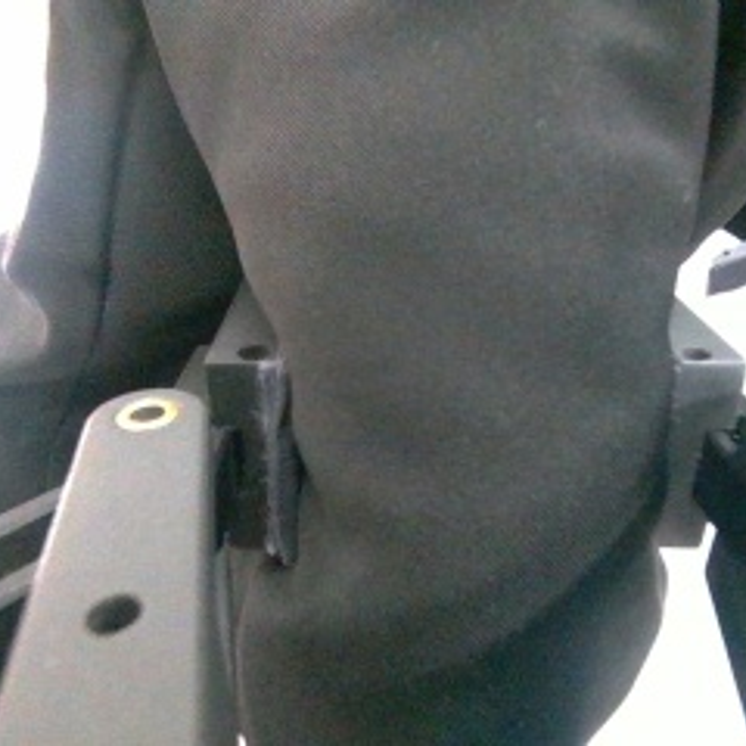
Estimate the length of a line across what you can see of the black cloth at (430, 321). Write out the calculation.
Real size ≈ 9.1 cm
Edge pixels: (37, 171), (664, 410)
Size in the image = √((664 - 37)² + (410 - 171)²) = 671 px
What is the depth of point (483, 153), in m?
0.072
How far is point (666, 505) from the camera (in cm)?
9.2
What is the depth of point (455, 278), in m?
0.075
